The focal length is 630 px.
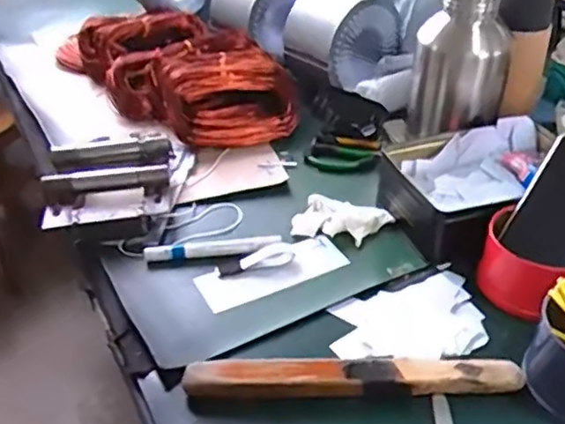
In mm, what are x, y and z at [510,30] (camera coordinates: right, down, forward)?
(293, -233, 789)

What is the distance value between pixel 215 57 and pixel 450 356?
1.952ft

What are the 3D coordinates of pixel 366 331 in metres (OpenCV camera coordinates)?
(0.079, 0.112, 0.584)

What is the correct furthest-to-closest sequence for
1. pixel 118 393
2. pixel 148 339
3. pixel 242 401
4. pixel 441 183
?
pixel 118 393
pixel 441 183
pixel 148 339
pixel 242 401

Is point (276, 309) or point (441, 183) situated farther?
point (441, 183)

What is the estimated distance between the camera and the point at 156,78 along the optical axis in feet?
2.987

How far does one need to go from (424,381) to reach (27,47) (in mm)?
1057

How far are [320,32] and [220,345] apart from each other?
59.4cm

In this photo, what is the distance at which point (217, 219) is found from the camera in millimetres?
745

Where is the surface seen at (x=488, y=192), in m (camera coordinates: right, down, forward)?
(0.237, -0.022, 0.707)

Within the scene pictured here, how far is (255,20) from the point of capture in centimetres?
101.4

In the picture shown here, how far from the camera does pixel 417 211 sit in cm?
68.7

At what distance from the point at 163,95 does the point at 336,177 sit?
0.284m

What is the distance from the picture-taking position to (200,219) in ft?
2.438

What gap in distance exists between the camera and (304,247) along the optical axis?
677mm

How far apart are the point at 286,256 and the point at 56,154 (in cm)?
32.8

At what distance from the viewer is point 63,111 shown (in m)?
1.251

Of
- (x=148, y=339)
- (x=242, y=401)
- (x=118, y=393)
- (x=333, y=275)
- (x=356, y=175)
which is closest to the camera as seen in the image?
(x=242, y=401)

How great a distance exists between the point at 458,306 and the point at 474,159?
0.729 ft

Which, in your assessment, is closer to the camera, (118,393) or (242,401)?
(242,401)

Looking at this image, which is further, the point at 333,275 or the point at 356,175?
the point at 356,175

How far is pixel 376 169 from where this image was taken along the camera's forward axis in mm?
797

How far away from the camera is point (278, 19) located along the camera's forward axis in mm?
1027
